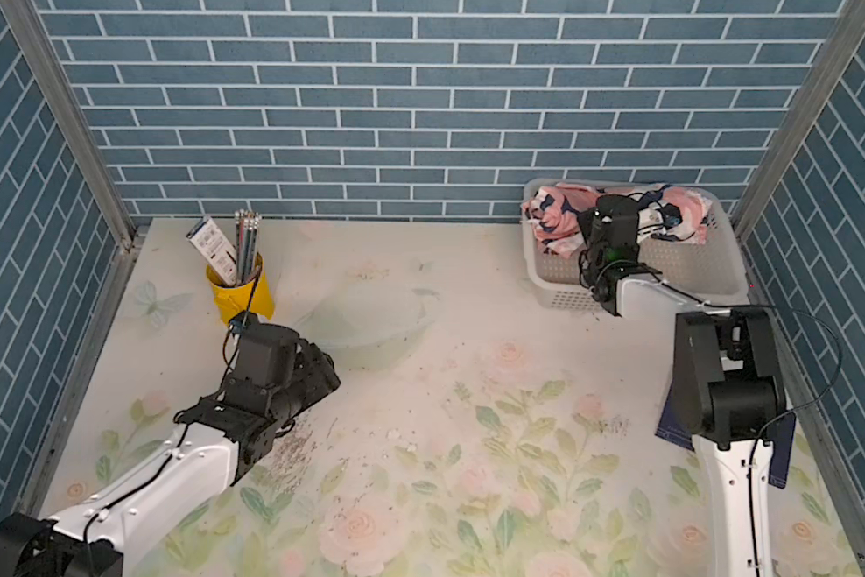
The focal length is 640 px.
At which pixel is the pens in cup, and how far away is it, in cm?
(246, 225), 99.9 cm
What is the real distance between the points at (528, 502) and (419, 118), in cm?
62.5
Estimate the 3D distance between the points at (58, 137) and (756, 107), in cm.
114.6
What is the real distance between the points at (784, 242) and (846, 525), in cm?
48.2
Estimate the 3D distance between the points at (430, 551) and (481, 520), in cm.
8.1
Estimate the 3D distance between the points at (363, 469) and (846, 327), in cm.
75.9
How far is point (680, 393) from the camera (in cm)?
68.2
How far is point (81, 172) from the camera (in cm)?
112.5
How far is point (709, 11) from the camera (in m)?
0.938
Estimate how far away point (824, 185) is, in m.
1.025
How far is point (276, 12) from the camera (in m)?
0.937
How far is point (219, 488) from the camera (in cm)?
60.0
